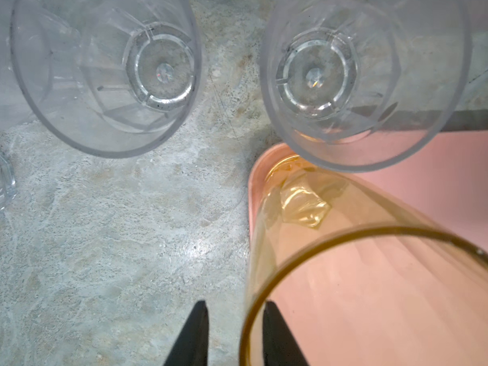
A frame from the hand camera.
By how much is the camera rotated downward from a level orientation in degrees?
71 degrees

